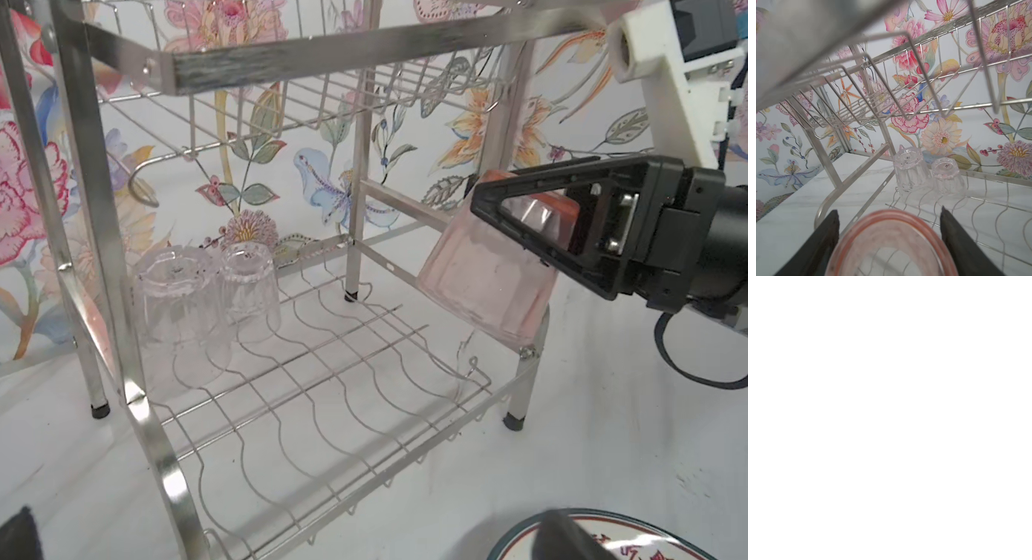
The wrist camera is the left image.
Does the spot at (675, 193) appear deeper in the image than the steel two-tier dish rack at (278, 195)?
no
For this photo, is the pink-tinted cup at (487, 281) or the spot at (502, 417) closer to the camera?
The pink-tinted cup at (487, 281), by the look of it.
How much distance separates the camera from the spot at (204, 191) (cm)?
The camera is 58.9 centimeters from the spot at (204, 191).
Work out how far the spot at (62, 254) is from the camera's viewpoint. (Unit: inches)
Looks like 13.6 inches.
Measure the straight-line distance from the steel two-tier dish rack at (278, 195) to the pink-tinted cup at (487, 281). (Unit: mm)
I'd say 429 millimeters.
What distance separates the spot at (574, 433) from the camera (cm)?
It's about 50.3 centimeters away.
